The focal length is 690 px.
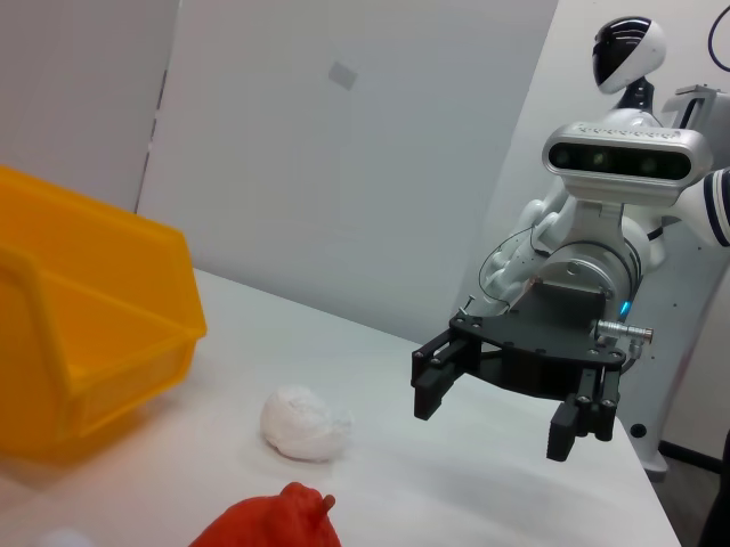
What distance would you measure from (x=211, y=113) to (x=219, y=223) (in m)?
0.126

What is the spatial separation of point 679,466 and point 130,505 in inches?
110.77

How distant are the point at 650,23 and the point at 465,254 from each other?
1.461 m

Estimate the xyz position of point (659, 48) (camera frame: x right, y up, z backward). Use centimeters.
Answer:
(81.7, 61.9, -189.8)

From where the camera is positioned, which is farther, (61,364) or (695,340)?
(695,340)

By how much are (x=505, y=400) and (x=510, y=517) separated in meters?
0.220

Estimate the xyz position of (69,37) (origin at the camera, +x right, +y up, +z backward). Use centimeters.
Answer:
(-24.9, 20.8, -60.8)

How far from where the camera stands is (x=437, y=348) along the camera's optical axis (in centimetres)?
43.8

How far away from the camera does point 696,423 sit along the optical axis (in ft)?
8.850

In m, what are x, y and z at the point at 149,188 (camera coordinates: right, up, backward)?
(-0.243, 0.104, -0.821)

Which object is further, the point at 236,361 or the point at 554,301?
the point at 236,361

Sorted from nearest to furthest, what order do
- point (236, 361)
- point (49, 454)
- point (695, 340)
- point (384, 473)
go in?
point (49, 454), point (384, 473), point (236, 361), point (695, 340)

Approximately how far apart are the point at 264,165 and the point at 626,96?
149.3 cm

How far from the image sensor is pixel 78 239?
1.578ft

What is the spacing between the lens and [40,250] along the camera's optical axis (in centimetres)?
49.0

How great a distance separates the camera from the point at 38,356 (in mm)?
350

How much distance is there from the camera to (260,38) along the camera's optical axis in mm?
763

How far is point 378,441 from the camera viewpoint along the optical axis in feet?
1.718

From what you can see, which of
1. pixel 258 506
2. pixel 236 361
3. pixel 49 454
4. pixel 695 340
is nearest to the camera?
pixel 258 506

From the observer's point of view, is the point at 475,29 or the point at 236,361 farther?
the point at 475,29

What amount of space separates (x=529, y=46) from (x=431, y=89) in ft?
0.356

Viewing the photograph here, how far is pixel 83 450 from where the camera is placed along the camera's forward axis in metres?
0.408

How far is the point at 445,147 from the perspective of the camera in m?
0.763
